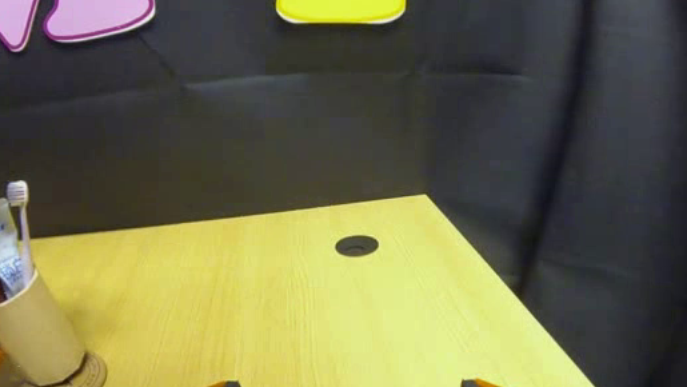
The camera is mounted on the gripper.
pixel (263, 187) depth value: 60.5cm
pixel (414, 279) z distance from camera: 44.7cm
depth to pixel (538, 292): 63.9cm
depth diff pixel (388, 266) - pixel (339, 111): -8.7cm
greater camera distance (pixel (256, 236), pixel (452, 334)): pixel (256, 236)
